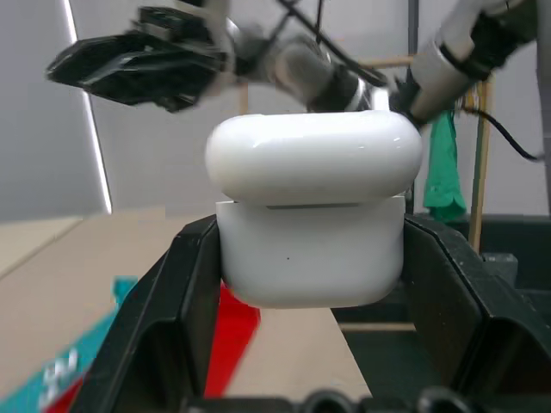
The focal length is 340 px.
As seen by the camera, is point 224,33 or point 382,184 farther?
point 224,33

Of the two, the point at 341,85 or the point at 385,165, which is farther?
the point at 341,85

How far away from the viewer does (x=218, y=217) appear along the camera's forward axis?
0.092 meters

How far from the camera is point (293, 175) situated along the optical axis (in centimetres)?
7.4

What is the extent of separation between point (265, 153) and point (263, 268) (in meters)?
0.030

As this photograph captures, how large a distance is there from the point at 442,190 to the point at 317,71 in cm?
73.4

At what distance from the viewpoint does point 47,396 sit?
20.1 centimetres

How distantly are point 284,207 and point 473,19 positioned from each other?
0.931 ft

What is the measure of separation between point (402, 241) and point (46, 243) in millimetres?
589

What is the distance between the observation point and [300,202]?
8.0 centimetres

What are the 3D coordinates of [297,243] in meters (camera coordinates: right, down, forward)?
(0.006, 0.009, 0.086)

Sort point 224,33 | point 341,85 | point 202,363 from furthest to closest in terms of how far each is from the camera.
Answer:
1. point 341,85
2. point 224,33
3. point 202,363

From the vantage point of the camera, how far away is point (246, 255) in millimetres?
87

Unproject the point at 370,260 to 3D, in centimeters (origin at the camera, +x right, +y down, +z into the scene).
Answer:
(2.5, 1.3, 8.6)

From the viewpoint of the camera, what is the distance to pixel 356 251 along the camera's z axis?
85 millimetres

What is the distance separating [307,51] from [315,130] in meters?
0.259

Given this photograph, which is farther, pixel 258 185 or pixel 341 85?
pixel 341 85

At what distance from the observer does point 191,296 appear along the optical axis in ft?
0.209

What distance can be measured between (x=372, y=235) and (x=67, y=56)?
17.3 cm

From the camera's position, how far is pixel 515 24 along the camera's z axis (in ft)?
0.826

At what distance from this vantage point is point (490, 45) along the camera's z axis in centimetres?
26.6

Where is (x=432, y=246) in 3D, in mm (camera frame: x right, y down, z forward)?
(36, 9, 76)

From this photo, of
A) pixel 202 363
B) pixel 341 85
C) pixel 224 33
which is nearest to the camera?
pixel 202 363
